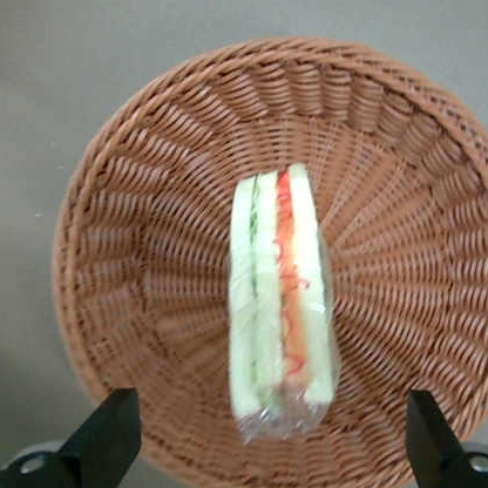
In the left-right direction, the basket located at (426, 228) is displaced from the claw by 91 mm to the right.
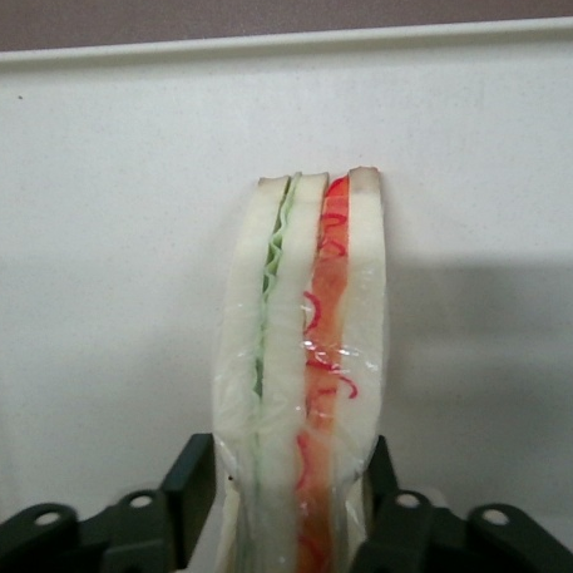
In the left-right direction, the tray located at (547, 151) is displaced from the claw by 93 mm to the right.
